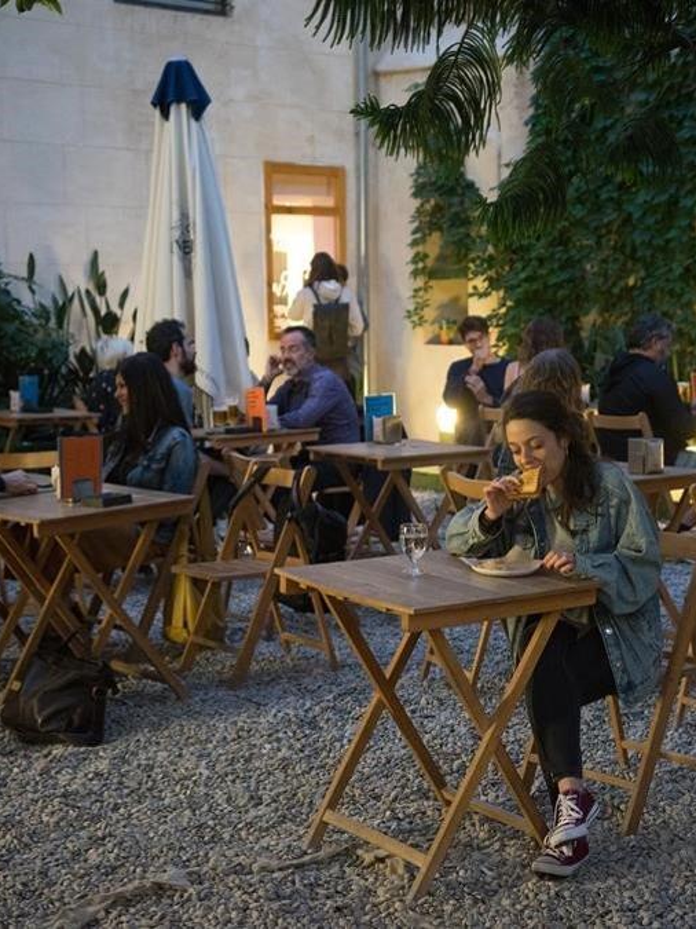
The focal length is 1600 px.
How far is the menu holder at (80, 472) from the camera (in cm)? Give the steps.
Opposite edges: (79, 435), (79, 501)
Physical span ≈ 23.9 cm
Span in pixels = 501 - 435 = 66 px
Depth = focal length * physical span / span in pixels = 1600 * 23.9 / 66 = 579.4 cm
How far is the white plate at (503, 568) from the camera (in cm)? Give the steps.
Opposite edges: (466, 564), (544, 564)
Physical span ≈ 20.4 cm
Span in pixels = 544 - 466 = 78 px
Depth = focal length * physical span / span in pixels = 1600 * 20.4 / 78 = 418.5 cm
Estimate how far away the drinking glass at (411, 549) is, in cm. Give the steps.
Opposite edges: (413, 522), (413, 576)
Physical span ≈ 14.4 cm
Span in pixels = 576 - 522 = 54 px
Depth = focal length * physical span / span in pixels = 1600 * 14.4 / 54 = 426.7 cm
